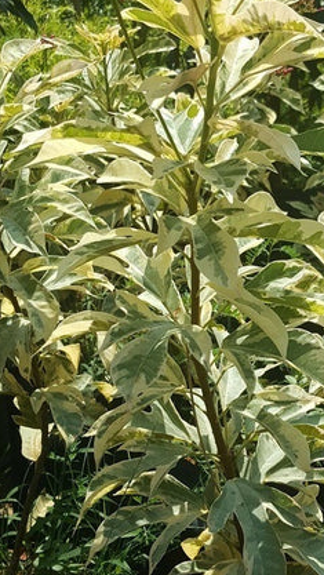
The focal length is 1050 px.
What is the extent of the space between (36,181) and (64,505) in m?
0.69

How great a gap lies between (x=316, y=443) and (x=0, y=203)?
70 cm

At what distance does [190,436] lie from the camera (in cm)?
161

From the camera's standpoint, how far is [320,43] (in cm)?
138

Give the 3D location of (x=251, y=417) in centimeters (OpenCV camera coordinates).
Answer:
(13, 18, 148)

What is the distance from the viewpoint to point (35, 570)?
6.84 ft

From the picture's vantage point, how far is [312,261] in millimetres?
3198

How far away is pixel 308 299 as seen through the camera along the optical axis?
147 centimetres

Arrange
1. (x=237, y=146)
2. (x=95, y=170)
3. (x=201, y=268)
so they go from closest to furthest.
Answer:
(x=201, y=268)
(x=237, y=146)
(x=95, y=170)

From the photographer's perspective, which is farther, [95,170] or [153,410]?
[95,170]

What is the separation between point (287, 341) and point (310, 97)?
394 centimetres

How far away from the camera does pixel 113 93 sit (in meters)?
2.48

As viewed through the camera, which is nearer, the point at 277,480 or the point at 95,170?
the point at 277,480

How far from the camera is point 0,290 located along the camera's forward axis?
1910mm

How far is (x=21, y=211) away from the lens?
1.76m

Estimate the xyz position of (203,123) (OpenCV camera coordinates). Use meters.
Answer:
(0.05, -0.22, 1.39)

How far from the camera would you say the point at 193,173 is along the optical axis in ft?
4.63

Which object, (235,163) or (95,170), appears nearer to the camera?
(235,163)

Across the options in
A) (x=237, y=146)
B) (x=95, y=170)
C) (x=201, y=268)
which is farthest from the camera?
(x=95, y=170)

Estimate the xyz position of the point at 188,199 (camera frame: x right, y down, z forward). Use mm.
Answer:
(35, -119, 1417)

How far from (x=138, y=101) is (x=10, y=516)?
3.49 ft

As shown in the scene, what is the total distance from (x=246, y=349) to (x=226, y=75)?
0.38m

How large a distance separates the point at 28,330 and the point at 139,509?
40 centimetres
